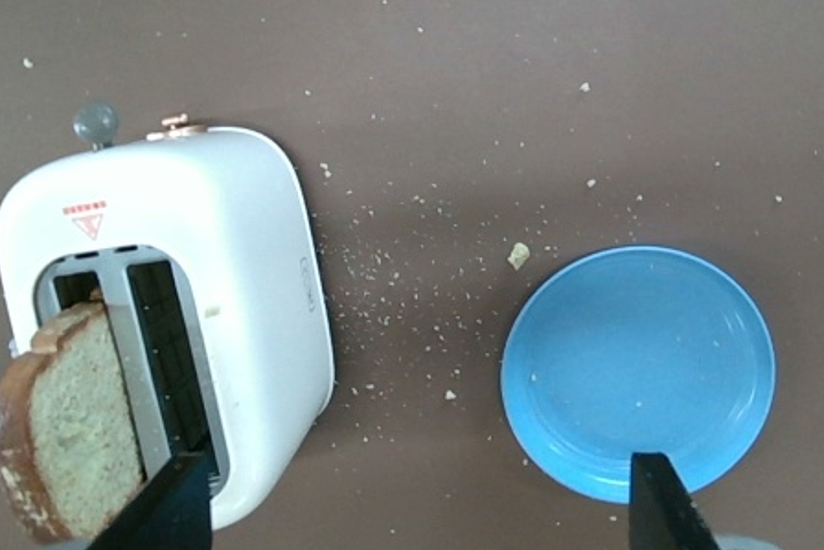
Q: How far is the blue plate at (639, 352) displaced sideways from the gripper fingers? Tell me briefly.
A: From here, 13.8 centimetres right.
Q: What direction, left or right, puts the gripper in line with the toaster? Tell me briefly.
A: Should be left.
Q: How big a vertical shift, in the gripper's own frame, aims the gripper at the toaster? Tell me briefly.
A: Move 3.1 centimetres up.
Q: lateral offset of the slice at (67, 462) from the gripper fingers? Tell me briefly.
A: Something like 18.2 centimetres left.
